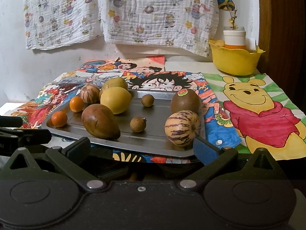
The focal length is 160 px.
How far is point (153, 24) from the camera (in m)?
0.576
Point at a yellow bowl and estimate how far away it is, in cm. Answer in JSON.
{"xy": [235, 58], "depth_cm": 42.1}
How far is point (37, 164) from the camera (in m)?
0.061
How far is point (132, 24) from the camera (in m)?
0.580
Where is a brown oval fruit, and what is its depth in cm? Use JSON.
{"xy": [100, 121], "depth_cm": 23.1}
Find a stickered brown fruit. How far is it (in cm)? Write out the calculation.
Pixel: (185, 100)
Edges: (171, 101), (201, 101)
Size in the image = 201 - 171 = 30 px
Real size ≈ 5.4 cm
Distance = focal length × real size / size in the image = 160 × 5.4 / 30 = 28.8 cm
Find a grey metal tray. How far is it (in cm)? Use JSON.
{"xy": [157, 136], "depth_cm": 25.5}
